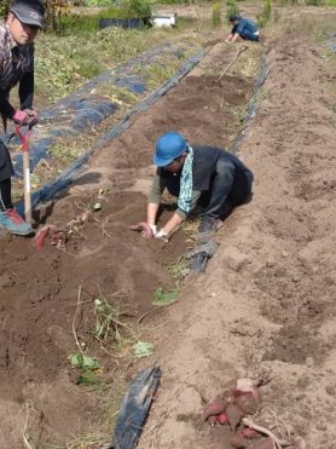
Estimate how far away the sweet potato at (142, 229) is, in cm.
502.9
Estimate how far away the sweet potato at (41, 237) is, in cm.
480.5
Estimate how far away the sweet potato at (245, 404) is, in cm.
300.8
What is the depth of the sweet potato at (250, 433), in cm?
287.7
